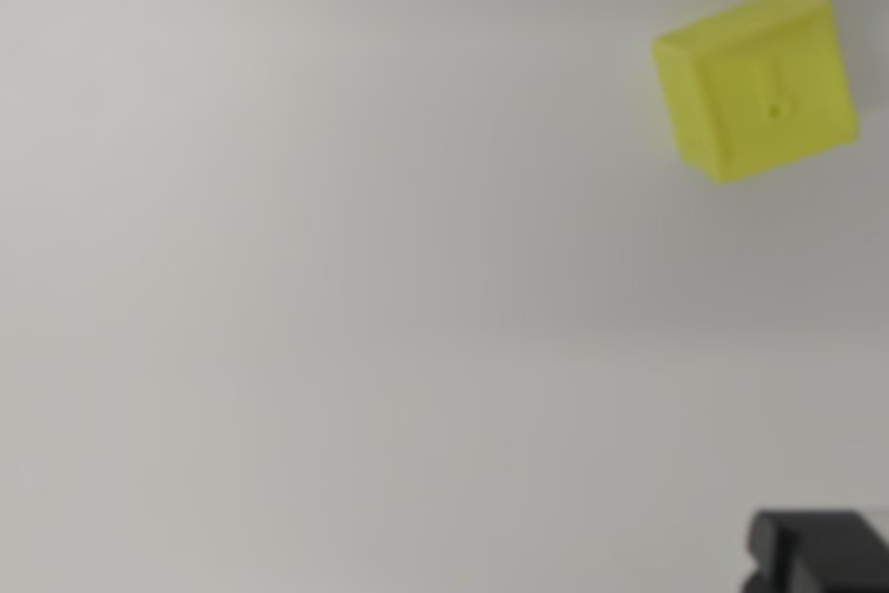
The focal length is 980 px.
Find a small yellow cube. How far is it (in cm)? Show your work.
Location: (756, 85)
Edges: (735, 6), (778, 164)
Span in the image = √((778 − 735)² + (164 − 6)²) = 164 px
Physical span ≈ 6.7 cm
Distance from the camera = focal length × physical span ÷ span in the image = 980 × 6.7 ÷ 164 = 40.0 cm
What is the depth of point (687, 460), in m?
0.472
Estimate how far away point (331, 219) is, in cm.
43.8
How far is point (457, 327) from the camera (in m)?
0.452
